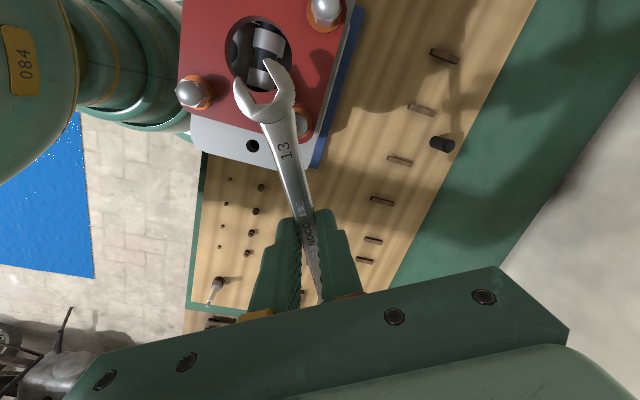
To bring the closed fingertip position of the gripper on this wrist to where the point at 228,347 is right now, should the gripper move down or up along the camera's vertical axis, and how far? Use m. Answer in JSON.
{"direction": "down", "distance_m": 0.019}

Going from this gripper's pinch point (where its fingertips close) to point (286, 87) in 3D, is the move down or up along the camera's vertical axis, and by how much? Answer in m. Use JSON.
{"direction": "up", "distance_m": 0.072}

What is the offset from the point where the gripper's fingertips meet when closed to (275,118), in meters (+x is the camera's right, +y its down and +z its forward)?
(-0.015, -0.058, -0.032)

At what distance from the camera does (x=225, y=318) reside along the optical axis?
0.54 meters

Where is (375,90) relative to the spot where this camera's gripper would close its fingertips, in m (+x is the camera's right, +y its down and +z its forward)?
(0.091, -0.182, 0.205)

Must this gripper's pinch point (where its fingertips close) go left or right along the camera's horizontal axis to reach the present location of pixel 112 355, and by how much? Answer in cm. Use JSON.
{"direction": "left", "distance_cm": 4.8}

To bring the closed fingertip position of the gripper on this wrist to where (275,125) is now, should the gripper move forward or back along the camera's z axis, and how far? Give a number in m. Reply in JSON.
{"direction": "back", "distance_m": 0.030}

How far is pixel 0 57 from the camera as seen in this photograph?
0.683 ft

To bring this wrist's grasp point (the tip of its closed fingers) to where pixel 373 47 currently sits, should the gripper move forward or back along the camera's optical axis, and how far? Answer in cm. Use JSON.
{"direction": "forward", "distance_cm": 18.3}

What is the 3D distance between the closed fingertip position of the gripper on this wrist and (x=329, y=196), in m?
0.27

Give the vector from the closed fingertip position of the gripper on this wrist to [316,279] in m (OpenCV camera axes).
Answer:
(0.005, 0.037, 0.009)

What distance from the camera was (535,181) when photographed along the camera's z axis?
451mm

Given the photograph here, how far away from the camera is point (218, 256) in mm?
455

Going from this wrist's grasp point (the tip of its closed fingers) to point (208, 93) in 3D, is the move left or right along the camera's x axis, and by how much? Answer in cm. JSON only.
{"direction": "left", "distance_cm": 5.8}

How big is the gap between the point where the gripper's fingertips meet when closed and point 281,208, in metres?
0.28

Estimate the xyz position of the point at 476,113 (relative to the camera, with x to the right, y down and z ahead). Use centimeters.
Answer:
(25.1, -13.9, 38.0)

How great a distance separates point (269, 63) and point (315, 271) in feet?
0.40

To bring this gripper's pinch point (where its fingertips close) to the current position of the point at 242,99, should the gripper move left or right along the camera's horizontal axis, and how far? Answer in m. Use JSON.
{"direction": "left", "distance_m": 0.031}
